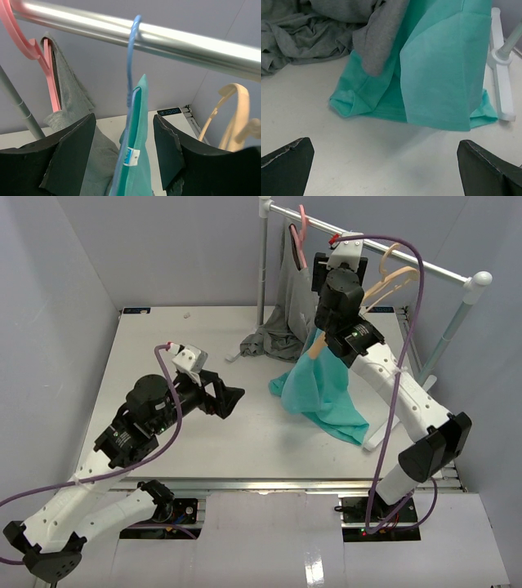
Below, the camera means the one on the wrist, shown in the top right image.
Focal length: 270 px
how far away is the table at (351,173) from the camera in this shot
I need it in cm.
45.8 centimeters
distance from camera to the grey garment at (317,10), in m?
0.565 meters
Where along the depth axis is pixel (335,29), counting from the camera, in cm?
59.7 centimeters
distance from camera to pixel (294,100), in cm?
51.2 centimeters
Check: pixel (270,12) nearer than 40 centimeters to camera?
no
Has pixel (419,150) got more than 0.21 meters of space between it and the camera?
yes
